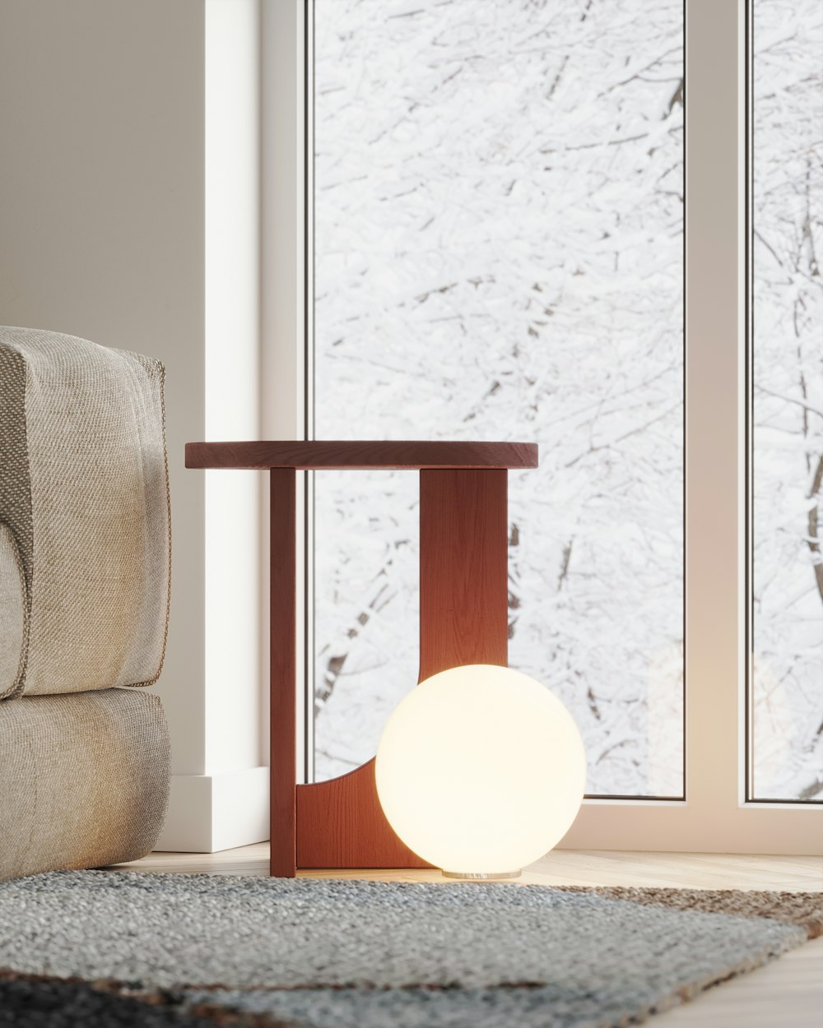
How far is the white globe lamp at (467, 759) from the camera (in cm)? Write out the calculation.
Opposite edges: (480, 664), (480, 879)
True size ≈ 23.6 cm
Apparent size = 879 − 664 = 215 px
Focal length ≈ 2920 px
Distance = focal length × true size / apparent size = 2920 × 23.6 / 215 = 320.5 cm
